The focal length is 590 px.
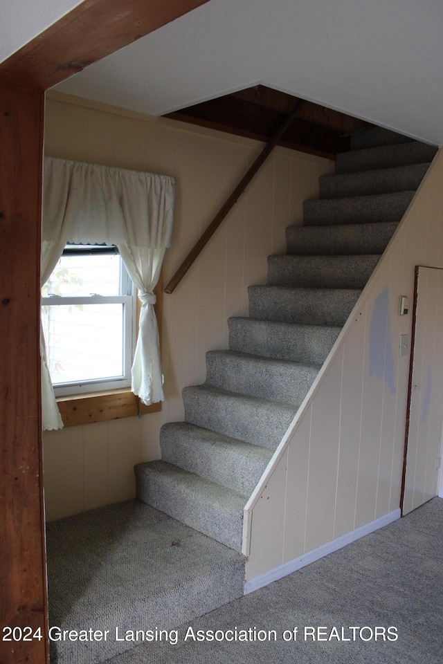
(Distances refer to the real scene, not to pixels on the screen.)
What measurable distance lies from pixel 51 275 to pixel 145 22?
189 cm

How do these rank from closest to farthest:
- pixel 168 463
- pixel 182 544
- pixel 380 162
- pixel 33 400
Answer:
1. pixel 33 400
2. pixel 182 544
3. pixel 168 463
4. pixel 380 162

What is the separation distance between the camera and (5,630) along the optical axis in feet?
6.59

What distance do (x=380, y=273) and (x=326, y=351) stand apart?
54 centimetres

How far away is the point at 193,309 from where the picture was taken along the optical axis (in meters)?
3.69

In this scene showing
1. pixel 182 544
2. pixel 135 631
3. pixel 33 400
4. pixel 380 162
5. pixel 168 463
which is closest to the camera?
pixel 33 400

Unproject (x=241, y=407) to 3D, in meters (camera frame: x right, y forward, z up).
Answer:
(0.12, 3.36, -0.43)

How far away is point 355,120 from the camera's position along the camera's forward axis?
452 cm

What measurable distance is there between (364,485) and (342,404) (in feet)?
1.97

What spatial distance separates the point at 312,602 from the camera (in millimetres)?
2775

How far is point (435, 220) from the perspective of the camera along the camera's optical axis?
3.84 meters

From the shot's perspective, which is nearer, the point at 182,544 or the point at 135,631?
the point at 135,631

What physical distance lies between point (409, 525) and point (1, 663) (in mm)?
2599

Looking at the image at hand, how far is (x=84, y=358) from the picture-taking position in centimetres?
327

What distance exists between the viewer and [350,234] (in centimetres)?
403

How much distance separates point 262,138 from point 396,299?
55.4 inches

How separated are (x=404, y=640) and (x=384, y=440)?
4.18ft

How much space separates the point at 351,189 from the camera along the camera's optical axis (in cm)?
434

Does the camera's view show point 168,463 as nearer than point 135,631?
No

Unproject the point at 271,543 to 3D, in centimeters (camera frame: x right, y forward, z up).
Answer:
(25, 291, -104)

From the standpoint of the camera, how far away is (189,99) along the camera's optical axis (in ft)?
9.91

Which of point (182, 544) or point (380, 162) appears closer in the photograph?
point (182, 544)

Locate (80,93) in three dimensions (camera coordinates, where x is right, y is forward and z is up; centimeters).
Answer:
(-71, 298, 120)
